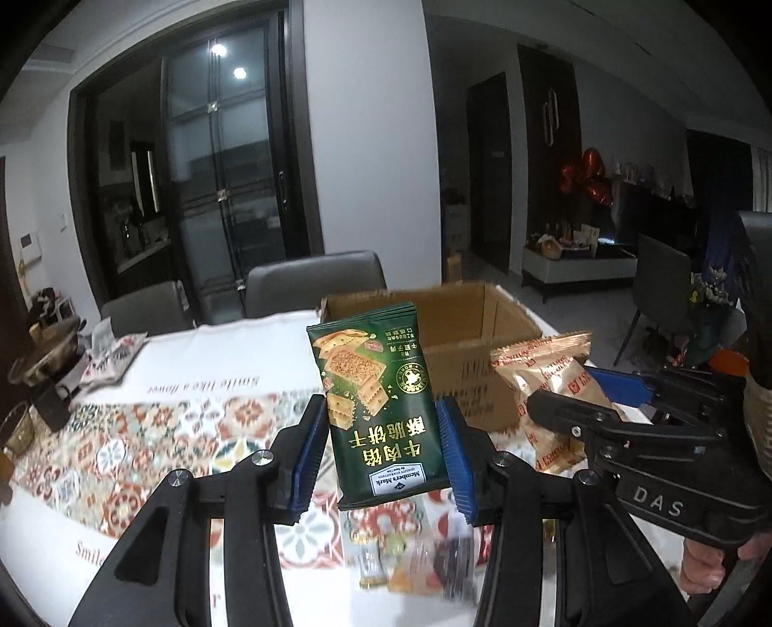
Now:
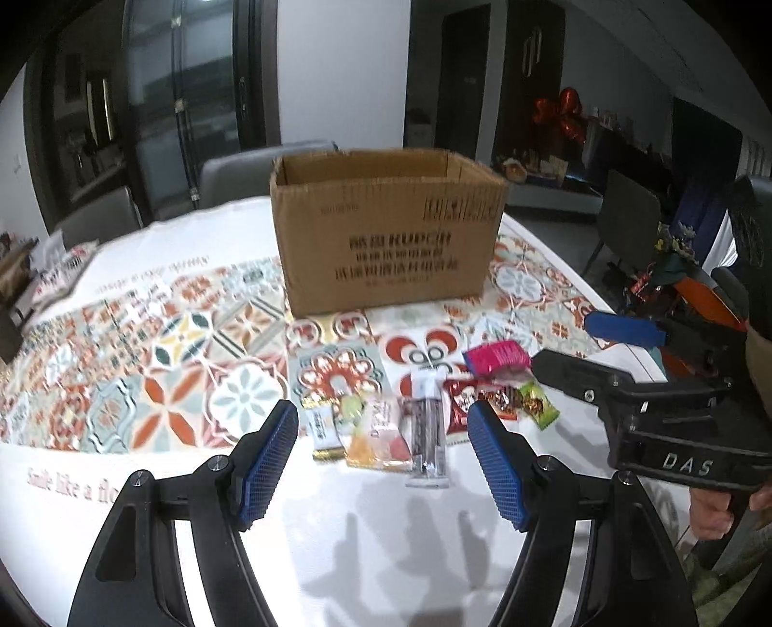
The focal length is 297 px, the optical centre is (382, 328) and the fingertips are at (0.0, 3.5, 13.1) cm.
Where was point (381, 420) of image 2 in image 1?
[420, 558]
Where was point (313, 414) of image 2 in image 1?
[361, 549]
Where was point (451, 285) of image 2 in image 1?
[488, 423]
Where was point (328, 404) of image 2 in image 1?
[375, 541]
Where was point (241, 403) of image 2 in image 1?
[297, 534]
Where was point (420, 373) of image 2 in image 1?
[456, 514]
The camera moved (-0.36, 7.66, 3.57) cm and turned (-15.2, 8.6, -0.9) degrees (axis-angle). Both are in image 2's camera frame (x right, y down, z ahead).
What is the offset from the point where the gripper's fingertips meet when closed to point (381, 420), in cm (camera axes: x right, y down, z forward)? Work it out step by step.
Match in image 1: (420, 558)
Lens distortion: too large to triangulate
Depth by eye: about 21.8 cm
Right of the camera: about 0.0 cm
Down from the camera: about 7.0 cm
Offset = (right, down, depth) - fingertips = (0.0, 7.0, 21.8) - (0.0, 3.5, 13.1) = (0.0, 3.5, 8.7) cm
Between the fingers? no
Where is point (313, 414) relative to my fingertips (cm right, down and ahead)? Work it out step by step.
Match in image 1: (361, 549)
Lens distortion: too large to triangulate
Depth by eye: about 23.9 cm
Right of the camera: about -5.8 cm
Down from the camera: about 7.3 cm
Offset = (right, down, depth) - fingertips = (-5.8, 7.3, 23.9) - (0.0, 3.5, 13.1) = (-5.8, 3.8, 10.8) cm
Between the fingers? no
